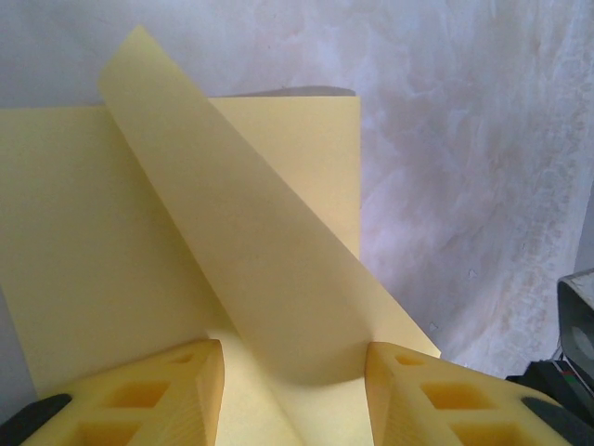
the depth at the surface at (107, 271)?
73 mm

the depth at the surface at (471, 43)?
167 mm

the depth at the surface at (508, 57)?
203 mm

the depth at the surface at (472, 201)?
204 mm

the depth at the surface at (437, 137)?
160 mm

